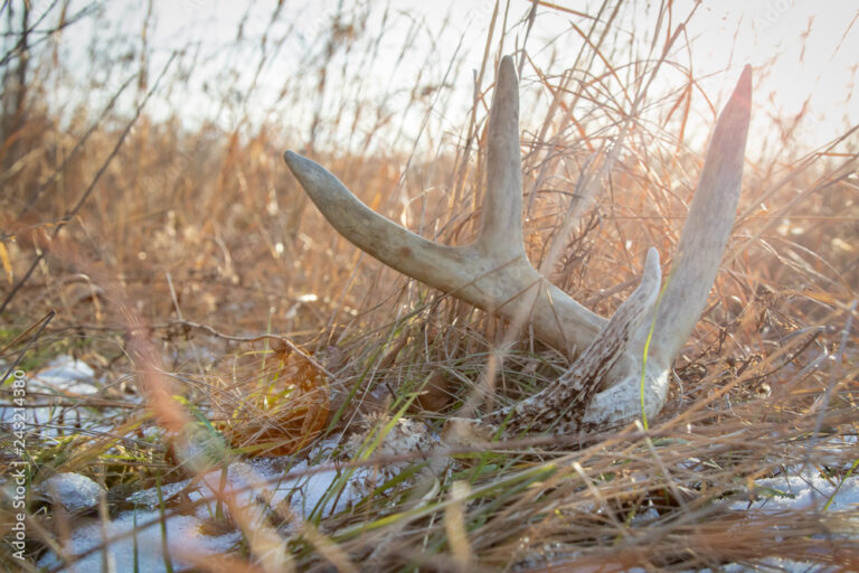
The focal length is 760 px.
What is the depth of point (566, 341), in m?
0.57
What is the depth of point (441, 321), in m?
0.63
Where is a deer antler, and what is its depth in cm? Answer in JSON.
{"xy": [539, 298], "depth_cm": 56.8}
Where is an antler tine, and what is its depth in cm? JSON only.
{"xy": [480, 260], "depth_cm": 56.3}
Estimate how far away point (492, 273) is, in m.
0.56
